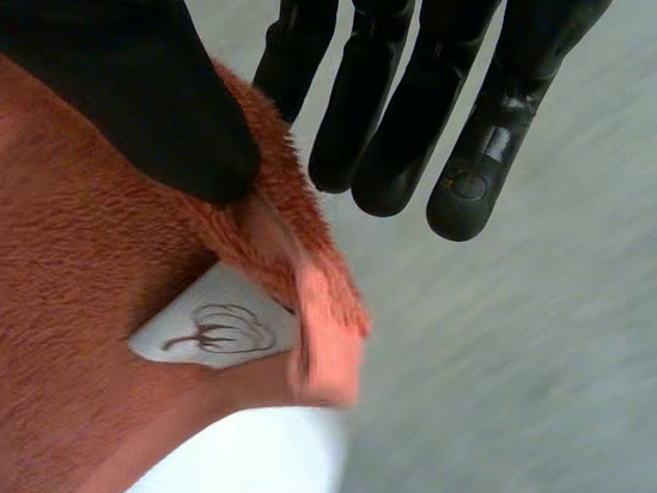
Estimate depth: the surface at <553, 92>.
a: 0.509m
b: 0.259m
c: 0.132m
a
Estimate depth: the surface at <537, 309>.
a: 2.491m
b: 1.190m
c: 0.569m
c
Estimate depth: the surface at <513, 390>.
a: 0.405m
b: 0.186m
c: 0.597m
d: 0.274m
c
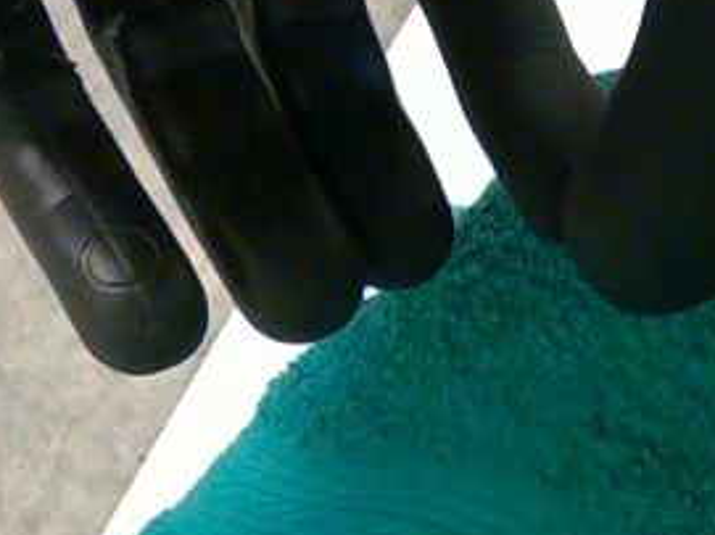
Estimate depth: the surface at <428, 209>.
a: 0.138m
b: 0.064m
a
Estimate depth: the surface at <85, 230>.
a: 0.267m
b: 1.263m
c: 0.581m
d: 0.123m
d
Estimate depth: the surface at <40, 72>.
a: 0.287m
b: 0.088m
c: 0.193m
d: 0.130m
d
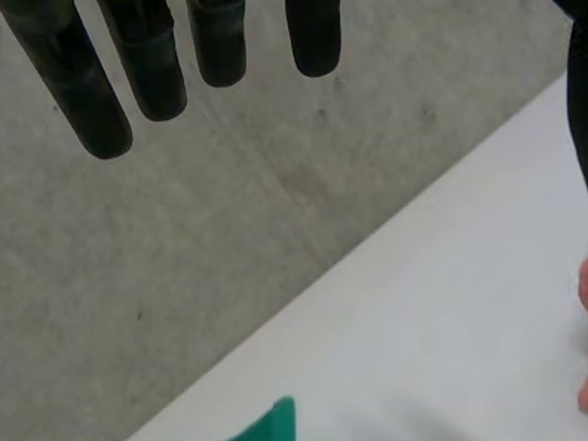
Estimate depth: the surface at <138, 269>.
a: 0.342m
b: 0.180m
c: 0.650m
c
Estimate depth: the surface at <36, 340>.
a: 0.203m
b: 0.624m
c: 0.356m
b
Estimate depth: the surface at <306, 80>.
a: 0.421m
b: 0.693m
b
